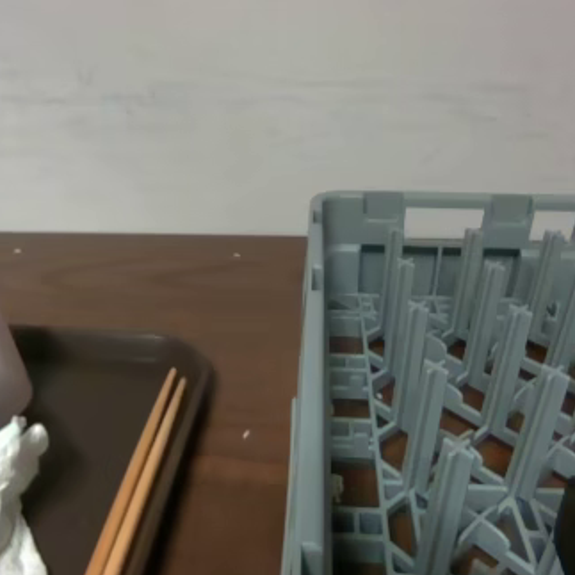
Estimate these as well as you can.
**Question:** Which way must you shift to be aligned with the brown tray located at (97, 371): left or right? Tell me briefly.
**Answer:** Going by the photo, left.

**Question:** How far does the hand have to reach forward to get level with the brown tray (cm)? Answer in a sentence.
**Answer:** The brown tray is 28.1 cm ahead.

